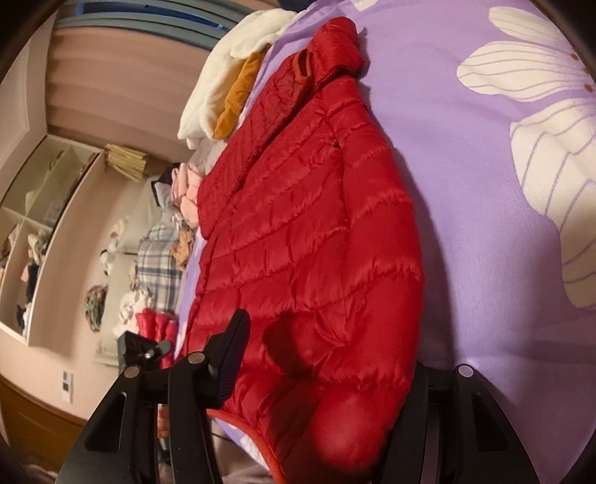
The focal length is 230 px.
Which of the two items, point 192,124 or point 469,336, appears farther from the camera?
point 192,124

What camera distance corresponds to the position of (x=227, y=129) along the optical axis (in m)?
0.523

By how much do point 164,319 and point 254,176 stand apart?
2.120 ft

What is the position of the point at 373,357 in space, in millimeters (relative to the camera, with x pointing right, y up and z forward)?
(24, -33, 64)

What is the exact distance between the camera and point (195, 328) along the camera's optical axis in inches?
7.37

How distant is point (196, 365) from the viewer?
2.70 inches

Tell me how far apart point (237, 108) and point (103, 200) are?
142.3 centimetres

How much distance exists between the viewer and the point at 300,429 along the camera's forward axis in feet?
0.225

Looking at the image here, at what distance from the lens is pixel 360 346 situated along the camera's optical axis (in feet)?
0.231

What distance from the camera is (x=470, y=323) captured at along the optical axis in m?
0.056

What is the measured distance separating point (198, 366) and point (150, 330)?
0.727m

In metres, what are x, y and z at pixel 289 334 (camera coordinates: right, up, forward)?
(-0.004, -0.039, 0.105)

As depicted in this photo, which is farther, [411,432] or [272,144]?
[272,144]

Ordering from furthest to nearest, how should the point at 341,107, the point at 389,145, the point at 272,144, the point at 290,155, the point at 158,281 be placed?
the point at 158,281 → the point at 272,144 → the point at 290,155 → the point at 341,107 → the point at 389,145

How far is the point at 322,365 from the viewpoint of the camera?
84 millimetres

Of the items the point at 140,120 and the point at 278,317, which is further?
the point at 140,120

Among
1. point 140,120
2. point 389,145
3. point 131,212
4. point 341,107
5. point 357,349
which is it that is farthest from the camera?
point 131,212

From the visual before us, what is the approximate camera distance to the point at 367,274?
82mm

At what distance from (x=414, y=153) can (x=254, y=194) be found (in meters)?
0.147

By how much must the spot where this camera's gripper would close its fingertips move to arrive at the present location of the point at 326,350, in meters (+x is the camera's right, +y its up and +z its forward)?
(0.011, -0.003, -0.042)

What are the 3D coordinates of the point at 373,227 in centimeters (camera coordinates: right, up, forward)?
(3.0, 1.0, 8.8)

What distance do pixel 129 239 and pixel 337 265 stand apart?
56.91 inches

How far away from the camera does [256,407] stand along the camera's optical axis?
88 mm

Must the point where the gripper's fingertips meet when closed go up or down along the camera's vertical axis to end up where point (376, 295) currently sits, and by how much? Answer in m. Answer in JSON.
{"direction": "up", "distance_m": 0.022}

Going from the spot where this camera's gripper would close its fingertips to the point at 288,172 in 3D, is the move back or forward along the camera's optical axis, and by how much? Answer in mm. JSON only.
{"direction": "forward", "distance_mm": 39}

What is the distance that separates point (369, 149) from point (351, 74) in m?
0.125

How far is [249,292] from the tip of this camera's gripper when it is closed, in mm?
39
